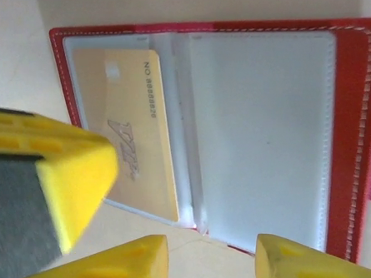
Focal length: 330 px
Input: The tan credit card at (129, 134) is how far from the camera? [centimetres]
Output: It's roughly 15.8 centimetres from the lens.
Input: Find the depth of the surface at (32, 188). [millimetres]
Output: The surface at (32, 188) sits about 100 millimetres away.
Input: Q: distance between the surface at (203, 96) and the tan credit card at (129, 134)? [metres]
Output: Somewhere around 0.044 metres.
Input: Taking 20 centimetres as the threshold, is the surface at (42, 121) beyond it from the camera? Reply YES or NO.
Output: NO.
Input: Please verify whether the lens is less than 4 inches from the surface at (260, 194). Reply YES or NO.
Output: NO.
